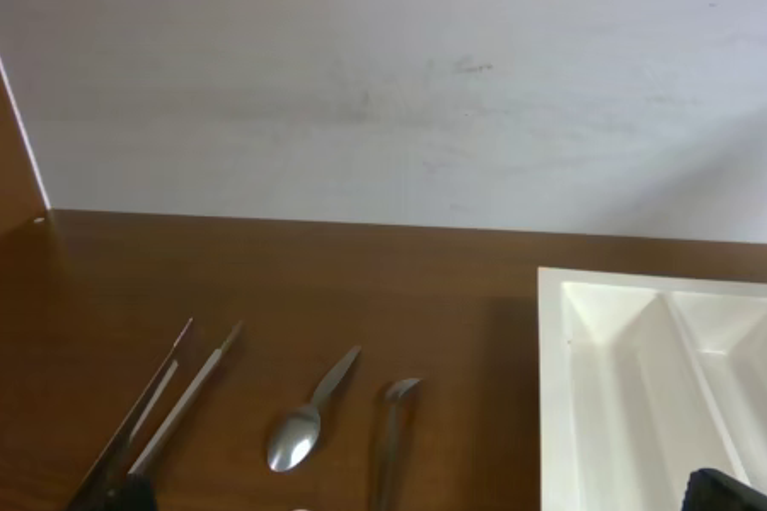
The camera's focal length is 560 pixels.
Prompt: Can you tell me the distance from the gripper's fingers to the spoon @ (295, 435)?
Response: Close to 25.6 cm.

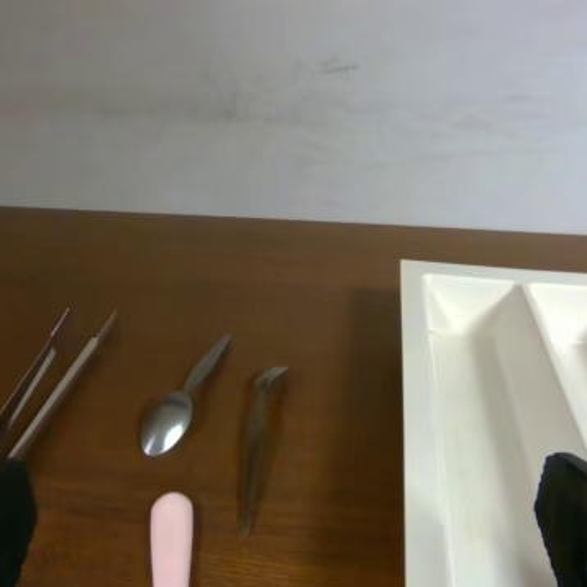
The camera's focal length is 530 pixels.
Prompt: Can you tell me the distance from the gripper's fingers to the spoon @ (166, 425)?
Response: Close to 25.5 cm.

